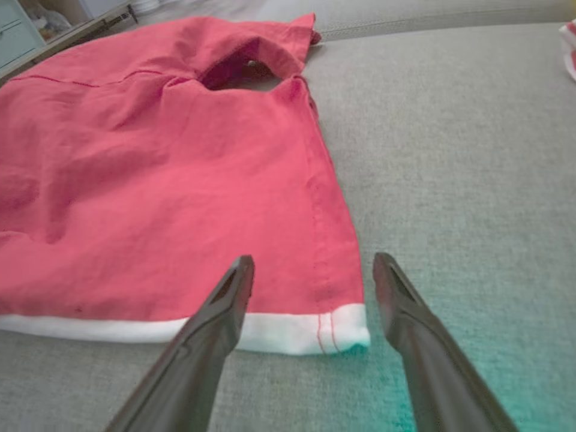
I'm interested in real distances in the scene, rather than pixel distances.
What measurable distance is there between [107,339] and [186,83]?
5.96 inches

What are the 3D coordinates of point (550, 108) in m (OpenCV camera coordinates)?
(0.148, -0.062, 0.158)

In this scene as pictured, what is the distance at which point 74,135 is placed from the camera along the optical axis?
18.6 cm

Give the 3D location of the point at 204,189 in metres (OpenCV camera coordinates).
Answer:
(-0.044, -0.013, 0.161)

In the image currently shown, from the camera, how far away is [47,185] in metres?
0.172

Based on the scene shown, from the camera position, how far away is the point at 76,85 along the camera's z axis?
20.7cm

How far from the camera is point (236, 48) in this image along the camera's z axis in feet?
0.732

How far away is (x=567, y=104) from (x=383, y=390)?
18.9 cm

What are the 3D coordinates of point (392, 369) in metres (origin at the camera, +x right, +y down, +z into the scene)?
(0.035, 0.052, 0.094)

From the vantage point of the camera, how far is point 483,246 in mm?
112

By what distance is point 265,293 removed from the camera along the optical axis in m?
0.116

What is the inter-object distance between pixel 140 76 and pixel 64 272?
134mm

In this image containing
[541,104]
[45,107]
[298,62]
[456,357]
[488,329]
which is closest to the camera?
[456,357]

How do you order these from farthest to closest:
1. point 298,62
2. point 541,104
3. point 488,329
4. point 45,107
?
1. point 298,62
2. point 45,107
3. point 541,104
4. point 488,329

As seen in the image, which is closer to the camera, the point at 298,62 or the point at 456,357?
the point at 456,357

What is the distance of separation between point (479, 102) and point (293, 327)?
0.557 feet

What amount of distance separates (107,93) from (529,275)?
0.253 metres

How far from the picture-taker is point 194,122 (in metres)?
0.187

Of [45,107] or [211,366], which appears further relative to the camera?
[45,107]

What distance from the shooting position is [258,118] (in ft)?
0.579

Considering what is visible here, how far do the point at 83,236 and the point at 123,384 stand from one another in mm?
78

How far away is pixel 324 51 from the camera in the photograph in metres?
0.286

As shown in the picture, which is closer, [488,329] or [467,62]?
[488,329]
